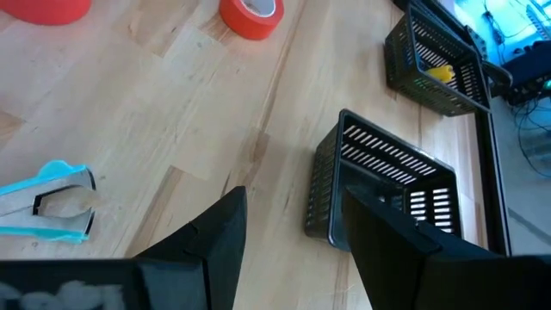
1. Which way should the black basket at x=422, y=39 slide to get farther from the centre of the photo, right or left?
Right.
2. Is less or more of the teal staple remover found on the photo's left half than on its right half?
More.
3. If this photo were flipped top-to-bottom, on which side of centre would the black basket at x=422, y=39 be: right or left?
Right.
